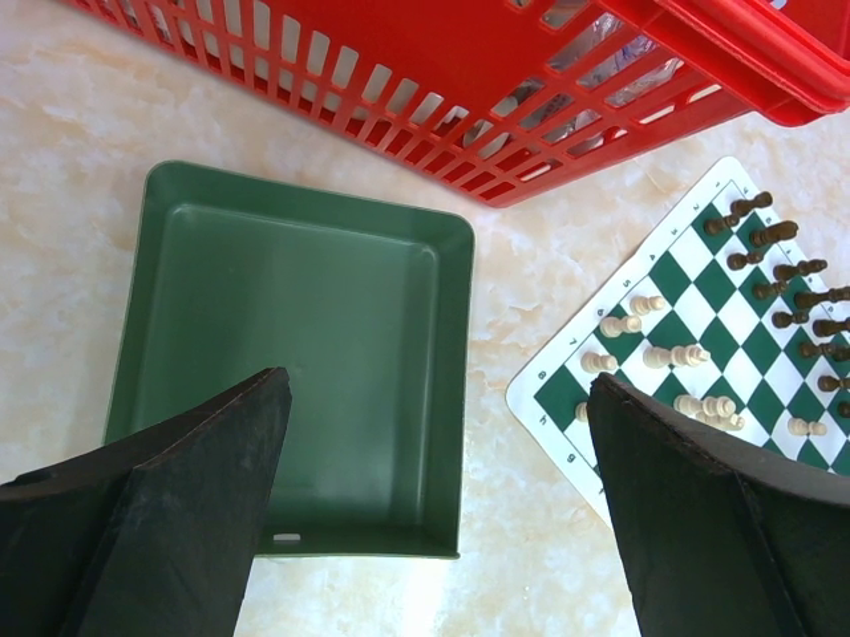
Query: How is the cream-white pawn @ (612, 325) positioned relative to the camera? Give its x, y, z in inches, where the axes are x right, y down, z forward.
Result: [5.6, 0.2, 16.0]
